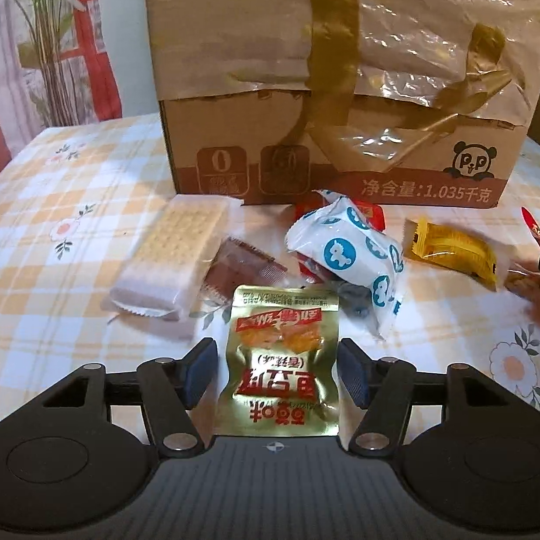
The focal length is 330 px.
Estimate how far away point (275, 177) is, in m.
0.23
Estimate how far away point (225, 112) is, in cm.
19.5
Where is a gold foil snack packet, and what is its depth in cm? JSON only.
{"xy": [283, 357], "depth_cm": 14.3}
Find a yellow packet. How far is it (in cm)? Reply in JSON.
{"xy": [454, 252], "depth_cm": 20.3}
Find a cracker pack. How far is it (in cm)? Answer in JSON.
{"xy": [172, 252], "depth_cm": 18.9}
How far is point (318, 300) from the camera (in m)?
0.16
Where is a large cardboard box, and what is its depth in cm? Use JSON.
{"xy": [349, 104], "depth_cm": 18.6}
